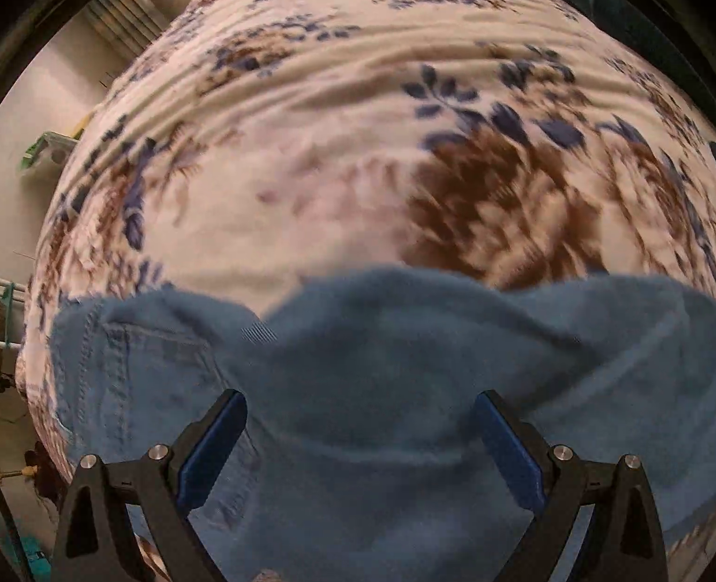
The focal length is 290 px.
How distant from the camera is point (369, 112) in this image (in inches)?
7.02

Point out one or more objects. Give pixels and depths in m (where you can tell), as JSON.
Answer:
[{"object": "floral bedspread", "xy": [338, 146], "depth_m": 0.175}, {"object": "jeans", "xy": [380, 366]}]

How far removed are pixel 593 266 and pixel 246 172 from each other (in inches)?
9.40

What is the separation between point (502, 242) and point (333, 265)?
9.8 cm

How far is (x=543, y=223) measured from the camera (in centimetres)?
14.2

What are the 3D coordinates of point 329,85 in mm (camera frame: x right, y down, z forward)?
(-24, -169, 189)

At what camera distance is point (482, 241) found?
14.9cm

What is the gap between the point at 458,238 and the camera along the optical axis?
0.152 metres

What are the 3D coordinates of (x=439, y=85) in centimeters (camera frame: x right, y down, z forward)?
(6.3, -16.3, 17.5)

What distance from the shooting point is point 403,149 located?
0.547 feet

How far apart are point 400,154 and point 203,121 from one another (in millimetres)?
198

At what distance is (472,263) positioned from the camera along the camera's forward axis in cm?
14.8

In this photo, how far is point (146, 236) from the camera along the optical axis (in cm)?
19.4

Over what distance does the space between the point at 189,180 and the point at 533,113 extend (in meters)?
0.278

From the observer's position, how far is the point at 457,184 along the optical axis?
6.16 inches
